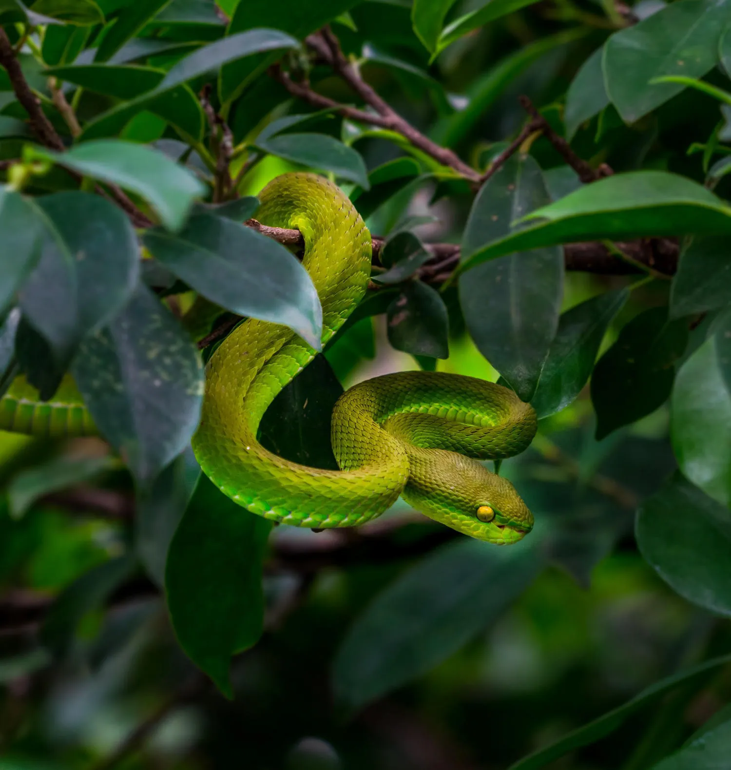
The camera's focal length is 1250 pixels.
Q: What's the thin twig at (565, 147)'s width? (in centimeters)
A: 0.4 centimeters, roughly.
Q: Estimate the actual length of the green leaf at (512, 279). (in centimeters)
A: 7.2 centimeters, roughly.
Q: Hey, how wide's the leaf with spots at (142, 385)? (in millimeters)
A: Somewhere near 29 millimeters.
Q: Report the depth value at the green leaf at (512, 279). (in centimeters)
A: Maybe 38.0 centimeters.
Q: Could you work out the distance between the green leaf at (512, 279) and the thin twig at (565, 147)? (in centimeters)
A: Somewhere around 5.8 centimeters.
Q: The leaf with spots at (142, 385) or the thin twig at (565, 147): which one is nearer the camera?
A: The leaf with spots is closer.
